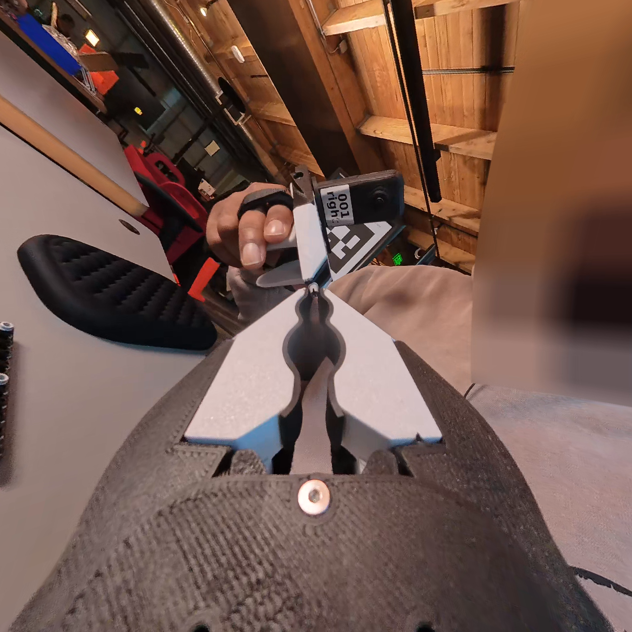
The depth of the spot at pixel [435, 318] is 30 cm.
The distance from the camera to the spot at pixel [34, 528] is 10 cm.
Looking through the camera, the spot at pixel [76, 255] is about 23 cm away.
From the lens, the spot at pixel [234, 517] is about 5 cm away.
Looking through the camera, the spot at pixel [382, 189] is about 25 cm away.
